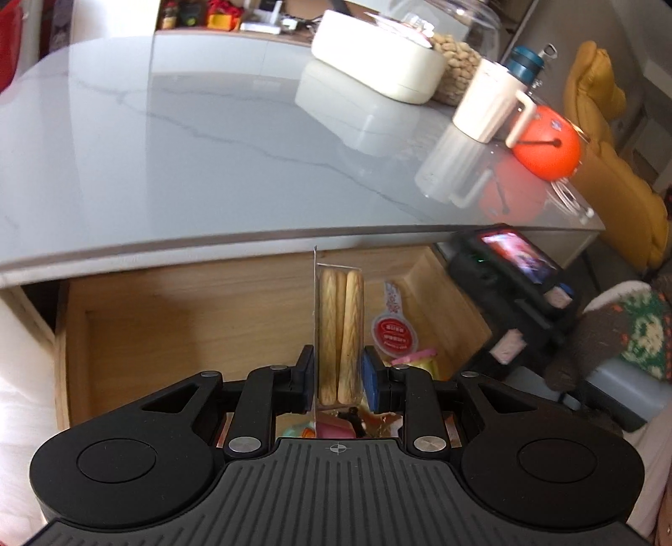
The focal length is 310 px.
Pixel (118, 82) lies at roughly 20.8 centimetres from the camera.
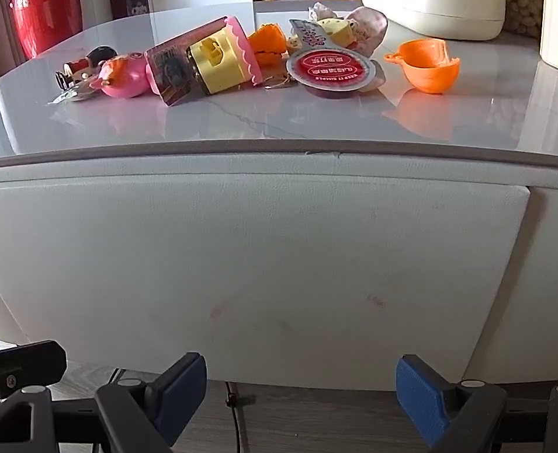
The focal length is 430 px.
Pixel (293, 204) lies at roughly 26.0 centimetres from the camera.
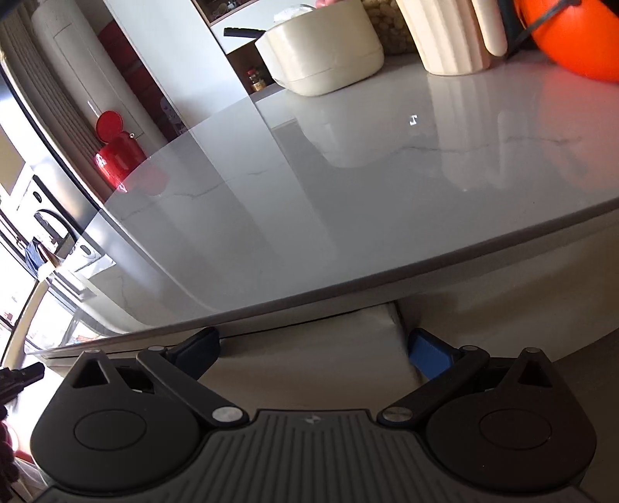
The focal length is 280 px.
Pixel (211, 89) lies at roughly 127.8 centimetres from the camera.
